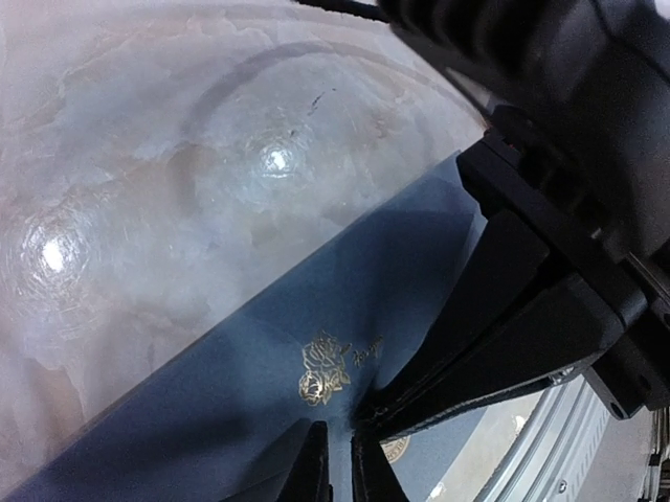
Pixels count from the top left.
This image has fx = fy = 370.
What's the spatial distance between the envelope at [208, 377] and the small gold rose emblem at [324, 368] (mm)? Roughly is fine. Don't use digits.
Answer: Thirty-seven millimetres
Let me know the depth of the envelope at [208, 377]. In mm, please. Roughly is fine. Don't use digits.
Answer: Ninety-two millimetres
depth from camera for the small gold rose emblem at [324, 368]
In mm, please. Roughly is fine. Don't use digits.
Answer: One hundred twelve millimetres
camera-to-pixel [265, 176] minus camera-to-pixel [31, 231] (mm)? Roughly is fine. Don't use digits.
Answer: Forty-two millimetres
